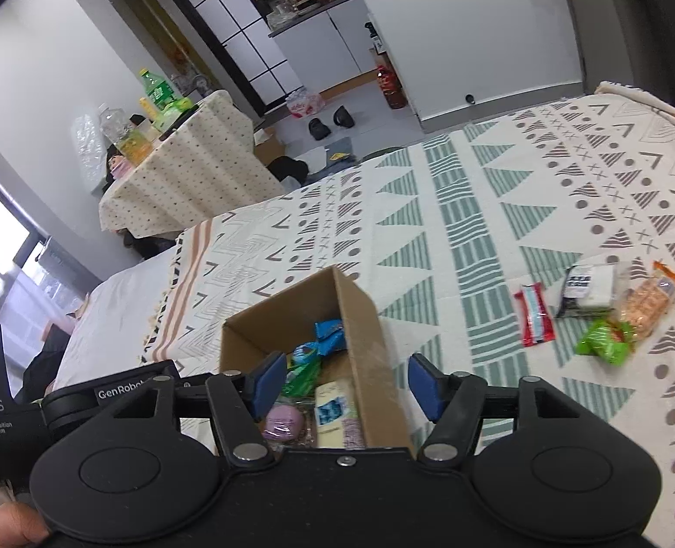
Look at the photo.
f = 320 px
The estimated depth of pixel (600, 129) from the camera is 0.358 metres.
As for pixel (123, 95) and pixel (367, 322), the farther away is pixel (123, 95).
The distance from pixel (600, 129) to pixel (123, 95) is 1.966 metres.
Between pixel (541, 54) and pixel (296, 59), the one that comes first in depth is pixel (541, 54).
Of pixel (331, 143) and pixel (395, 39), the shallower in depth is pixel (395, 39).
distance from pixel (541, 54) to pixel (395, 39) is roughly 0.711 metres
